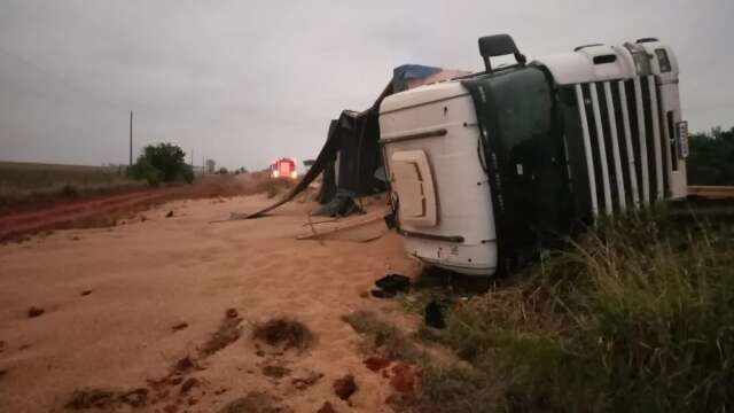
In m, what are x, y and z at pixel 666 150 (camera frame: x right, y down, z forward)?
(2.30, -0.43, 3.70)

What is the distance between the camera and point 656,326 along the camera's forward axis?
6.64 ft

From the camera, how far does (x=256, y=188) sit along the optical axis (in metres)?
28.8

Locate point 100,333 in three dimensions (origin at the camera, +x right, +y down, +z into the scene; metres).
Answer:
(-1.84, 0.87, 3.33)

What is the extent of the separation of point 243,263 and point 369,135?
149 inches

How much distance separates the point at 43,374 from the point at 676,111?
181 inches

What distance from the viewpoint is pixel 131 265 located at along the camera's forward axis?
17.8 ft

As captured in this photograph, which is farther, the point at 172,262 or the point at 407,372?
the point at 172,262

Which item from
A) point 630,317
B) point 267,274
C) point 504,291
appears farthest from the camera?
point 267,274

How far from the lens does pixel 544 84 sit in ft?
11.3

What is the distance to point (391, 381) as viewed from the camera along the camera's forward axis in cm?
253

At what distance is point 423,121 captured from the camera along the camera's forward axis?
3598 millimetres

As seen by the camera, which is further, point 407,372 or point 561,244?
point 561,244

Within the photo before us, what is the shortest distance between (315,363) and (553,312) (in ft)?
4.67

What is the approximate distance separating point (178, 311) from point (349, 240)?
302 centimetres

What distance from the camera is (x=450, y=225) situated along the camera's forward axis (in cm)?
349

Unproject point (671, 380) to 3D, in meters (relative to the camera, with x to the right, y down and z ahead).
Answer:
(1.19, 0.68, 1.88)

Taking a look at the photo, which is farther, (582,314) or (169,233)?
(169,233)

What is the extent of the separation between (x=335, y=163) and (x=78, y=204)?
1489 centimetres

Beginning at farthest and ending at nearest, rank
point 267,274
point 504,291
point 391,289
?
1. point 267,274
2. point 391,289
3. point 504,291

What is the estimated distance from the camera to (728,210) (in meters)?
3.40

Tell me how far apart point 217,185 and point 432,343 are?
3551cm

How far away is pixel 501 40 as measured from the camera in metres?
3.86
